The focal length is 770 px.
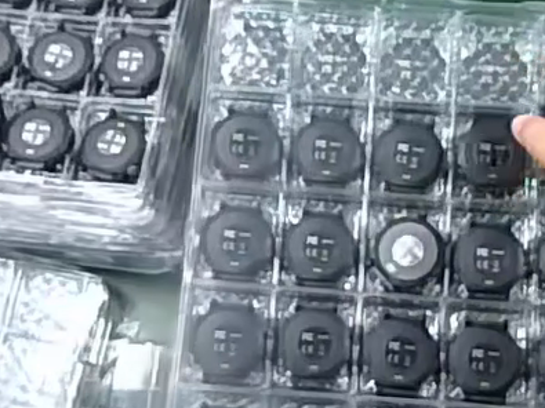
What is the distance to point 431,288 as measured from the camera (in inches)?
20.79

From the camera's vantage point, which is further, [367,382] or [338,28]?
[338,28]

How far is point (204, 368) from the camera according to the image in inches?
20.52

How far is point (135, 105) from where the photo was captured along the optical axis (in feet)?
1.985

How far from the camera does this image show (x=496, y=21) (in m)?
0.561

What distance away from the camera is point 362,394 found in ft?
1.668

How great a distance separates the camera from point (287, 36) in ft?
1.890

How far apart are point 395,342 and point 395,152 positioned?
0.437ft

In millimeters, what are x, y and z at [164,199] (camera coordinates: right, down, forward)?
(-84, -3, 626)

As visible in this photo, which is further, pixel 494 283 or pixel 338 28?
pixel 338 28

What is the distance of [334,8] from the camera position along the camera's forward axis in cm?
57.4

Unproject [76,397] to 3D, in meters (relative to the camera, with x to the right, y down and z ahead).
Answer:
(-0.175, 0.175, 0.704)

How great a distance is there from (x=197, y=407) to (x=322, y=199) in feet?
0.544

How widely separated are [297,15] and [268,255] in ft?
0.586

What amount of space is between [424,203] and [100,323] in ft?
1.095

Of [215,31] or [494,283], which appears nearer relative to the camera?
[494,283]

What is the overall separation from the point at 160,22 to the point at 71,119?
10.4 centimetres

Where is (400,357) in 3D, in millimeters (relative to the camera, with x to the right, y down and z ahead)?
(86, 102, 503)

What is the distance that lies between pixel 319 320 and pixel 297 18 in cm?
22.1

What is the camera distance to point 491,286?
514 mm

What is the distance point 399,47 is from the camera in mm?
566
